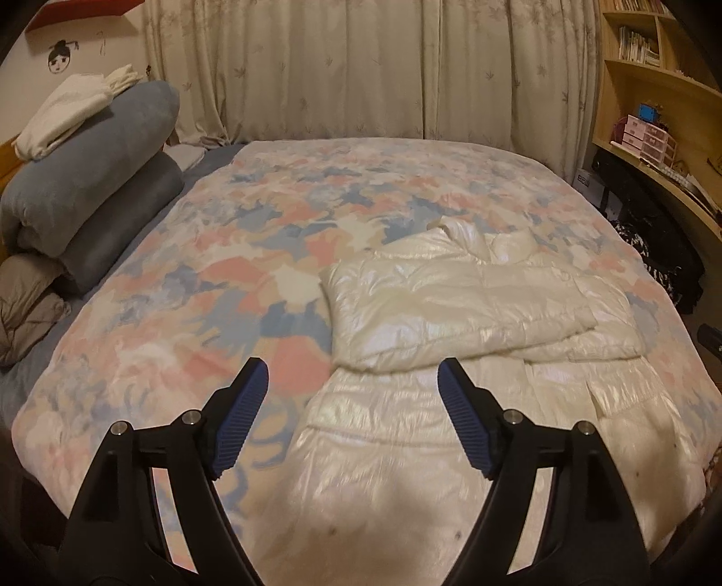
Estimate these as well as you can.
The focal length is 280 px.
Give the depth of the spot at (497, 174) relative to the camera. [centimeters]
about 102.1 centimetres
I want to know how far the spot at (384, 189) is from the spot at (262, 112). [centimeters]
about 116.1 centimetres
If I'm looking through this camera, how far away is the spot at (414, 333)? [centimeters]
about 34.2 centimetres
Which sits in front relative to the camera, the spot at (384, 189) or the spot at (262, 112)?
the spot at (384, 189)
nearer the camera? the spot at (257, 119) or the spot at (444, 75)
the spot at (444, 75)
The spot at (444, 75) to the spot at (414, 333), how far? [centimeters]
about 154.9 centimetres
